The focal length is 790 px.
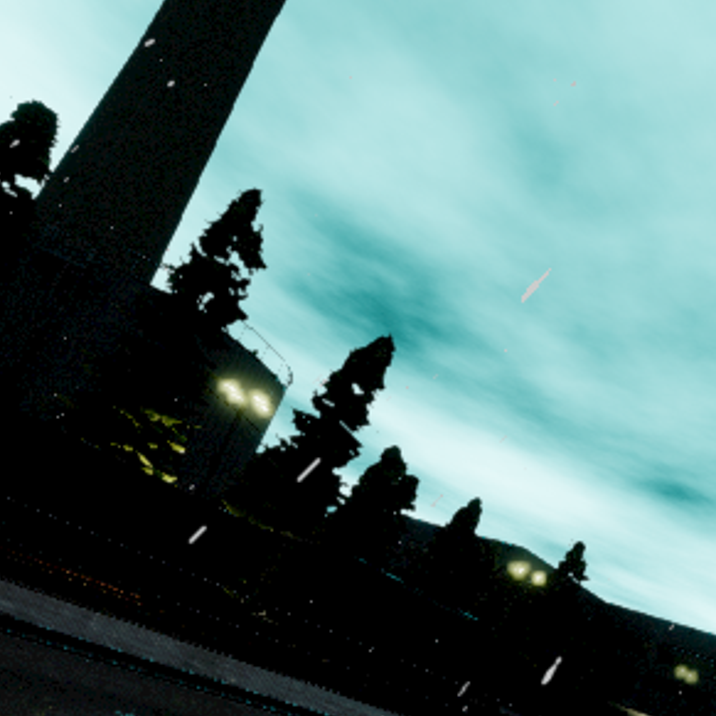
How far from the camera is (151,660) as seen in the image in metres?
18.0

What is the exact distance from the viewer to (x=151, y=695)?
15612 millimetres

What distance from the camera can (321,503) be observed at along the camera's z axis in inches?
1596

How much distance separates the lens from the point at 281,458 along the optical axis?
139ft

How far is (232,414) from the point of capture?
146 feet
